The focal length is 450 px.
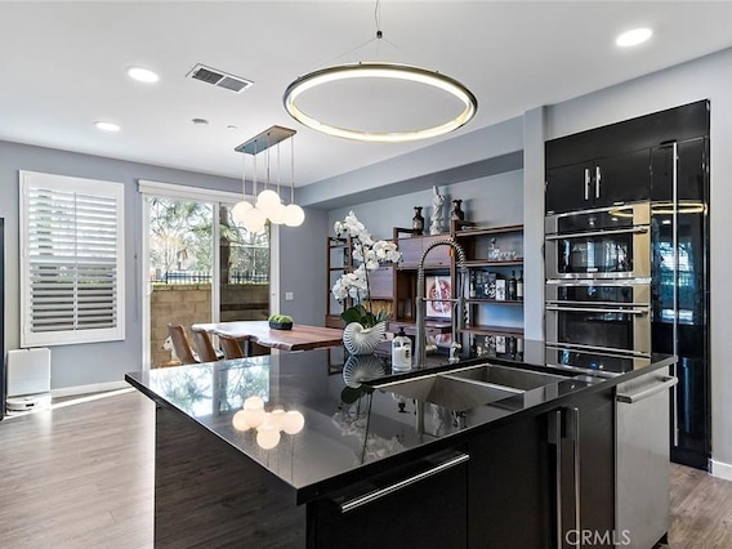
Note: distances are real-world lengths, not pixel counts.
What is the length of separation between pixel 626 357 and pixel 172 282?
560 centimetres

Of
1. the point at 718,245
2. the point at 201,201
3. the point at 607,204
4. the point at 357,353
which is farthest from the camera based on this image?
the point at 201,201

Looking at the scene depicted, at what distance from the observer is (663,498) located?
2.03m

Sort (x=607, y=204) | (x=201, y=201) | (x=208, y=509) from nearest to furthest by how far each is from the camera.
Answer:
1. (x=208, y=509)
2. (x=607, y=204)
3. (x=201, y=201)

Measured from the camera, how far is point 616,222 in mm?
3356

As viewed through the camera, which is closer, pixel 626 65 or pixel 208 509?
pixel 208 509

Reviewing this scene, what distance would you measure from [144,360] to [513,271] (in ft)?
15.4

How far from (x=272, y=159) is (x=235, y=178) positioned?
4.11 feet

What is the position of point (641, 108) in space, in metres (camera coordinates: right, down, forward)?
(2.05, -1.24, 3.32)

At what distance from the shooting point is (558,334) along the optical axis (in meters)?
3.74

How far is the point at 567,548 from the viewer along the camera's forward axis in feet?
5.13

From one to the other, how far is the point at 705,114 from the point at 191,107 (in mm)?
3980

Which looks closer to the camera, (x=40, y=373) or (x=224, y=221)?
(x=40, y=373)

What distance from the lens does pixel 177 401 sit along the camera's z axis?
1.44 metres

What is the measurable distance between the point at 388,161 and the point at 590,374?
426cm

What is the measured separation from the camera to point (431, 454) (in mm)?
1068

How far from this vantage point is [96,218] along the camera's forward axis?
5557 mm

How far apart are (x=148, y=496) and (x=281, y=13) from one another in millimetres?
2939

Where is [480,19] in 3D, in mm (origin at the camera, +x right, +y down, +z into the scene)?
(670, -1491, 2637)

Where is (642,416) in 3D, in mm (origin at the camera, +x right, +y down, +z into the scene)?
(1179, 607, 1894)

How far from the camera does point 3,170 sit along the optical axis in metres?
5.03

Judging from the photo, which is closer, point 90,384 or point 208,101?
point 208,101

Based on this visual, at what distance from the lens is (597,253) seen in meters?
3.47
